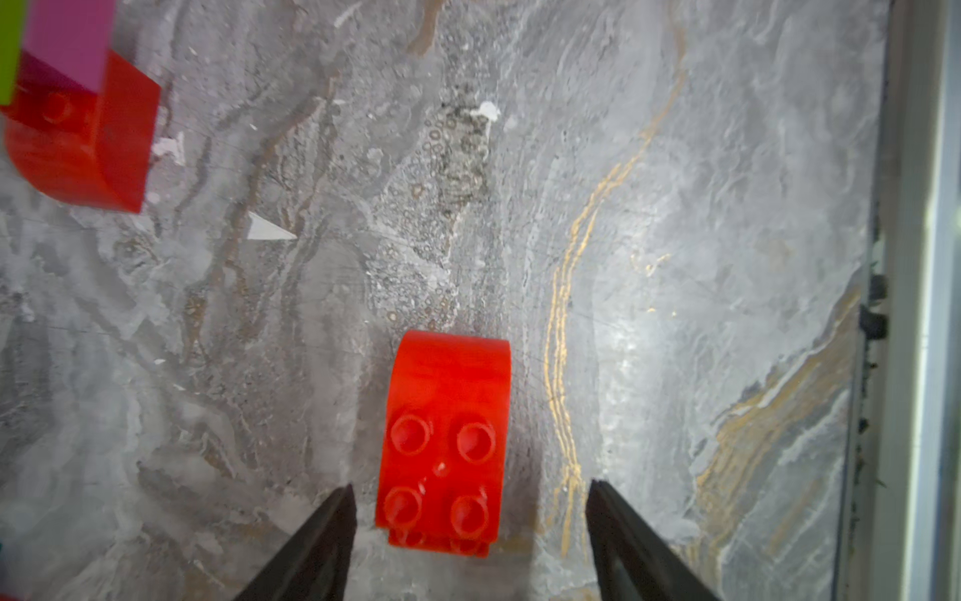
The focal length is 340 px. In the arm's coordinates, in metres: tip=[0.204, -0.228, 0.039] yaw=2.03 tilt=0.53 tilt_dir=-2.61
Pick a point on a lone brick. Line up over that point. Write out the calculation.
Lone brick: at (446, 441)
Going straight down, the gripper lands at: (472, 498)
Error right in the image ~ -0.006 m
Error up in the image ~ 0.017 m
Image right, in the arm's axes = (cos(yaw), sin(yaw)) = (cos(2.03), sin(2.03)) = (-0.443, 0.896)
Image up, in the arm's axes = (-sin(yaw), cos(yaw)) = (-0.896, -0.443)
Move = error right * image right + error up * image up = -0.006 * (-0.443, 0.896) + 0.017 * (-0.896, -0.443) = (-0.013, -0.013) m
Target = tip + move = (0.204, -0.228) + (-0.013, -0.013) = (0.191, -0.241) m
Distance to move = sqrt((-0.013)**2 + (-0.013)**2) = 0.018 m
Lined up already (within 0.02 m)? 0.018 < 0.02, so yes
